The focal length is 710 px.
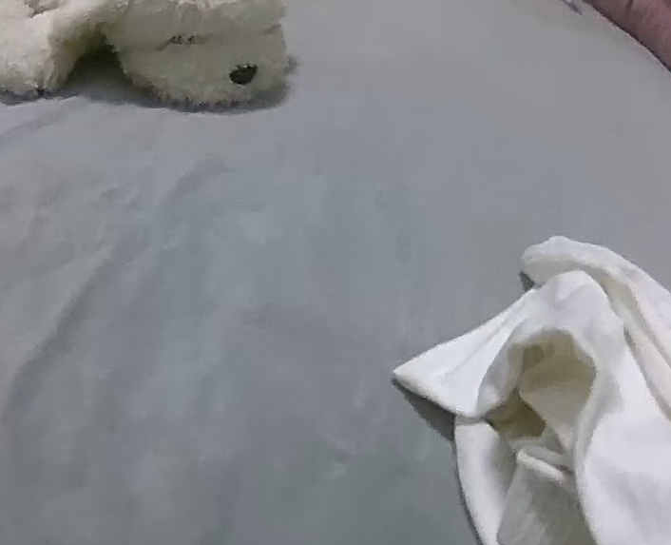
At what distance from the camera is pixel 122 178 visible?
35.2 cm

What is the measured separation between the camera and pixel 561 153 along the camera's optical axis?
1.601ft

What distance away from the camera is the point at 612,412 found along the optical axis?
0.18m

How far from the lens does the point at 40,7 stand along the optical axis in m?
0.49

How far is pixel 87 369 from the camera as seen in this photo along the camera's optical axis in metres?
0.24

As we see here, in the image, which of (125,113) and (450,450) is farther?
(125,113)

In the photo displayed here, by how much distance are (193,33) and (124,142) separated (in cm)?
9.3

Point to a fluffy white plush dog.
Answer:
[139, 14]

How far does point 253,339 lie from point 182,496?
77 mm

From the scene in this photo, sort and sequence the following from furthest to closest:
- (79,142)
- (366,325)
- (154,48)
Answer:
1. (154,48)
2. (79,142)
3. (366,325)

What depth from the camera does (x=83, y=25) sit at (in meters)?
0.42

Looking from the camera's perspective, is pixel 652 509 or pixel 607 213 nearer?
pixel 652 509

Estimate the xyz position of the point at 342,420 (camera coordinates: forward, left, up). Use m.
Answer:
(0.235, -0.002, -0.050)

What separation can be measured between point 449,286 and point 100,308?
14.9 cm

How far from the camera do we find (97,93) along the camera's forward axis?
1.467 feet

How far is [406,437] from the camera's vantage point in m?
0.23

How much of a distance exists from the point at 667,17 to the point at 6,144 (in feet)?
2.71

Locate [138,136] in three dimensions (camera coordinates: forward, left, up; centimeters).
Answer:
(39.7, 11.1, 8.2)

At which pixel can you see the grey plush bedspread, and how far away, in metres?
(33,357), 0.237 metres
